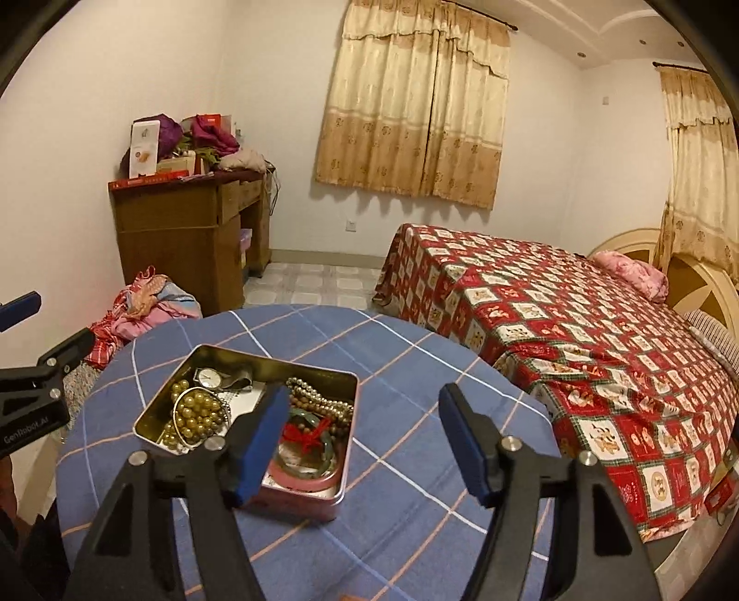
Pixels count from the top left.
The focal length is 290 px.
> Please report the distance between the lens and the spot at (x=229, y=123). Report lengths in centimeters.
141.6 cm
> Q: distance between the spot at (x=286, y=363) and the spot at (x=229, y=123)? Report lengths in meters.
1.907 m
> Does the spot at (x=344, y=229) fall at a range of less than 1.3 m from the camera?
No
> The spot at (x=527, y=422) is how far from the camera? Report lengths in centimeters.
29.0 cm
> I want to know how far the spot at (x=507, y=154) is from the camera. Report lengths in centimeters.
194.4 cm
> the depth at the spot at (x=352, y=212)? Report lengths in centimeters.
218.0 cm
